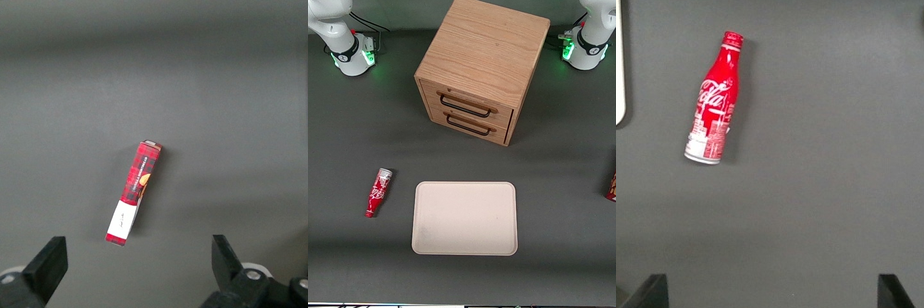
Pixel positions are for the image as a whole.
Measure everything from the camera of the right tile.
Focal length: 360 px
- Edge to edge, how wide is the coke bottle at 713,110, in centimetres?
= 5.3
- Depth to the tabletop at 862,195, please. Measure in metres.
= 0.569
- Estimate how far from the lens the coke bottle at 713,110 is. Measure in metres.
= 0.499
